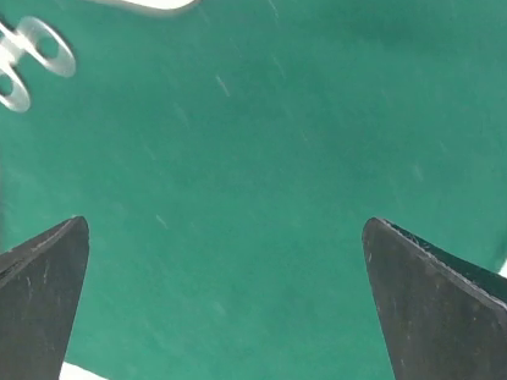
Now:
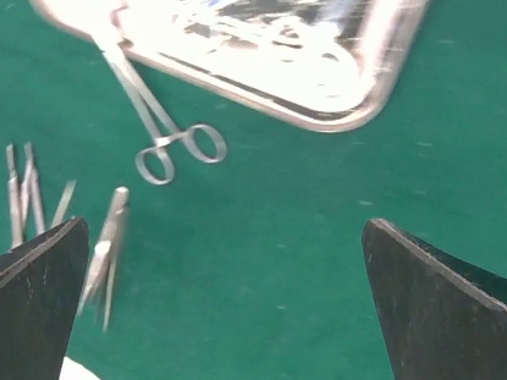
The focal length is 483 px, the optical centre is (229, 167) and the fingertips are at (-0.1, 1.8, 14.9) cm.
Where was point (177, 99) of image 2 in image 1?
out of view
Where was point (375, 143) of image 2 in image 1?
[220, 19]
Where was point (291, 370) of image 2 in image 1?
[189, 293]
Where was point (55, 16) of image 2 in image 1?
out of view
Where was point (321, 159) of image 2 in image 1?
[171, 47]
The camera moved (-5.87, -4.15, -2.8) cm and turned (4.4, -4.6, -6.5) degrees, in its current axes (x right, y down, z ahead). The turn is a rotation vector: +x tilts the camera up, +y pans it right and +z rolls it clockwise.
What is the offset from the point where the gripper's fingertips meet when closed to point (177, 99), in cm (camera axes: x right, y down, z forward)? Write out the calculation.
Same point in image 1: out of view, so can't triangulate
Estimated depth ≈ 31.4 cm
Right of the camera = (x - centre x) * depth / focal length = (177 - 229) * 31.4 / 483 = -3.4 cm
Down from the camera = (y - centre y) * depth / focal length = (99 - 167) * 31.4 / 483 = -4.4 cm
Offset = (right, down, depth) - fingertips = (-3.4, -4.4, 31.4) - (-0.1, 1.8, 14.9) = (-3.3, -6.2, 16.5) cm
Between the fingers? no
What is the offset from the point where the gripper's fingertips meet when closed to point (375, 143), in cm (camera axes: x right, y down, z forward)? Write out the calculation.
Same point in image 1: (220, 19)
Lens distortion: small
Corrected for the turn = (220, 19) rotated by (-4.4, 4.6, 6.5) degrees = (273, 60)
Shift in x = 273 - 375 = -102 px
Pixels from centre = 273 - 229 = 44 px
Depth = (focal length * move right - pixels from centre * move ahead) / shift = (483 * (-5.87) - 44 * (-2.8)) / (-102) = (-2835.21 - (-123.2)) / (-102) = -2712.01 / (-102) = 26.6 cm
Right of the camera = (x - centre x) * depth / focal length = (375 - 229) * 26.6 / 483 = 8.0 cm
Down from the camera = (y - centre y) * depth / focal length = (143 - 167) * 26.6 / 483 = -1.3 cm
Offset = (right, down, depth) - fingertips = (8.0, -1.3, 26.6) - (-0.1, 1.8, 14.9) = (8.1, -3.1, 11.7) cm
Between the fingers? no
